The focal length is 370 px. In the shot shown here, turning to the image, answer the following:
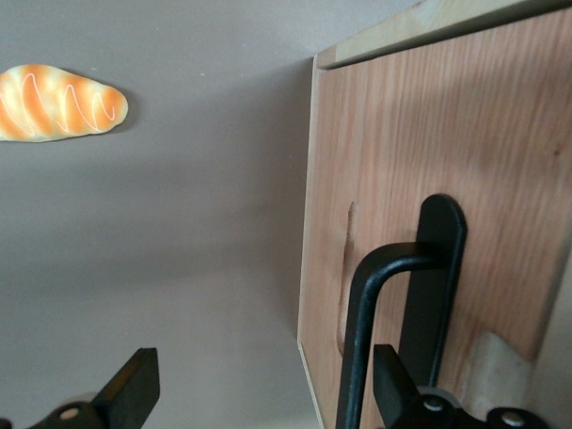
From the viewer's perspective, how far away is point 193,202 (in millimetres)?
389

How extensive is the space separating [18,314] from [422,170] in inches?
17.45

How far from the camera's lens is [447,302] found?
0.137m

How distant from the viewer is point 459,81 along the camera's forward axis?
0.433 ft

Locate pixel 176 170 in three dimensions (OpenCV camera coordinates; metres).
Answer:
(-0.112, -0.045, 0.376)

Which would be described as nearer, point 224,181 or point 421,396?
point 421,396

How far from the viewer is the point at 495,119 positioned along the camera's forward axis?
0.371 feet

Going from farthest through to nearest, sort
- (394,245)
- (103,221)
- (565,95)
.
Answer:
(103,221) > (394,245) > (565,95)

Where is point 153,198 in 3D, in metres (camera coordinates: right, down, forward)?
(-0.137, -0.017, 0.381)

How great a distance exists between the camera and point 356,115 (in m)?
0.246

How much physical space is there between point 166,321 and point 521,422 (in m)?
0.397

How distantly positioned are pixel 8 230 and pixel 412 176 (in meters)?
0.394

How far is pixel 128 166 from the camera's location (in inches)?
14.48

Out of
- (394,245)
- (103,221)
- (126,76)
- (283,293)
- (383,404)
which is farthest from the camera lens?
(283,293)

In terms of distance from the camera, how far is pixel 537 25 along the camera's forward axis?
9.7 centimetres

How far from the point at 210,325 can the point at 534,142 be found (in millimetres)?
404

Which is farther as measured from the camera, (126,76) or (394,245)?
(126,76)

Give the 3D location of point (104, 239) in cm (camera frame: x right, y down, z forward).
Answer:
(-19.1, 2.6, 38.6)

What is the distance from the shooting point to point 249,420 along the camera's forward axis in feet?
1.611

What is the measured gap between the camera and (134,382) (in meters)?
0.125

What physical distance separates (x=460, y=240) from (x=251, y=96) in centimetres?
28.6

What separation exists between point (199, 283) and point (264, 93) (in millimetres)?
221

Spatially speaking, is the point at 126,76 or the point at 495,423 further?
the point at 126,76
